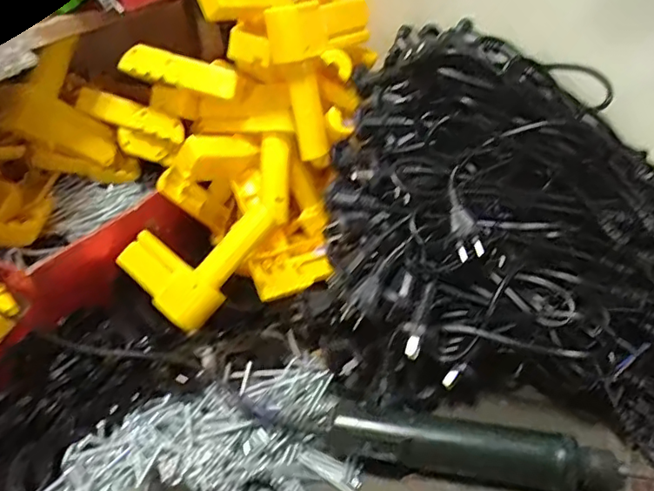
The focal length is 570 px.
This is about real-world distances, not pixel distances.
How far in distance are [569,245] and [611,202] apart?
49mm

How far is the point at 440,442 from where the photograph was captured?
43.1 centimetres

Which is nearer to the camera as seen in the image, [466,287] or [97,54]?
[466,287]

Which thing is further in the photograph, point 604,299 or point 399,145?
point 399,145

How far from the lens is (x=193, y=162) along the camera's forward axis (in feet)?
1.909

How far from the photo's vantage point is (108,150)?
24.30 inches

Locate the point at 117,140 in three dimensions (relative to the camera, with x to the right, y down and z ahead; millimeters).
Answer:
(-227, -114, 615)

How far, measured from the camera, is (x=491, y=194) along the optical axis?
0.471 metres

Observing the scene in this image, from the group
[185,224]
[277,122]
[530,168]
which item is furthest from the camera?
[185,224]

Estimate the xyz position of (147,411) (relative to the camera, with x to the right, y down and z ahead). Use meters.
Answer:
(-0.145, 0.134, 0.459)

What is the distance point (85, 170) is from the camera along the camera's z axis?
2.049 ft

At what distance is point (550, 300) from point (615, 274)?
71 mm

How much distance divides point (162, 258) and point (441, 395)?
30.3cm

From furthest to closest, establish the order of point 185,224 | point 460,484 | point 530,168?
point 185,224 > point 530,168 > point 460,484

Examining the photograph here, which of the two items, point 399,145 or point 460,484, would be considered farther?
point 399,145

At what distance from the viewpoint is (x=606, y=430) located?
47.4cm

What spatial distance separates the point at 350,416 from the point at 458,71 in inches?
11.88

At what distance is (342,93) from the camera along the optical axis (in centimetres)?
54.9

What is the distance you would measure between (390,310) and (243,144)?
0.822ft

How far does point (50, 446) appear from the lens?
425mm

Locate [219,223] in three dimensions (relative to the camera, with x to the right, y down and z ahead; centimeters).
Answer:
(-13.0, -2.7, 68.7)

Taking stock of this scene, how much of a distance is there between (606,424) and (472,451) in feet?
0.455

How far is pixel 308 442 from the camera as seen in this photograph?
469 millimetres
